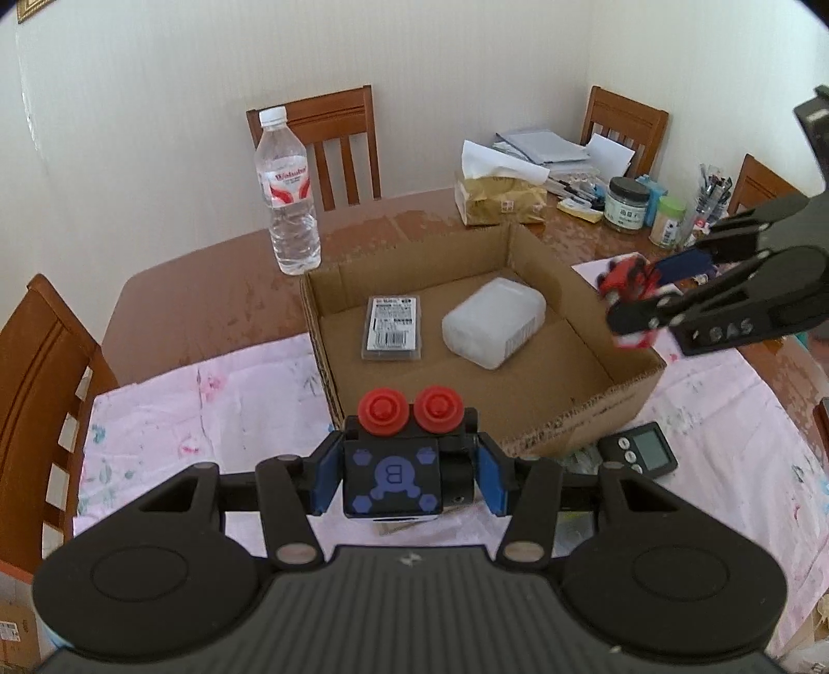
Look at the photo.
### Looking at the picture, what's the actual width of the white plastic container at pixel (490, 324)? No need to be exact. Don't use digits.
six centimetres

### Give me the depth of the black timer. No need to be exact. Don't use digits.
twenty-eight centimetres

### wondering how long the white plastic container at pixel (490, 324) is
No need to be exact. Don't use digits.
nine centimetres

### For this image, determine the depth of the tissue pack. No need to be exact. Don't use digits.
fifty-three centimetres

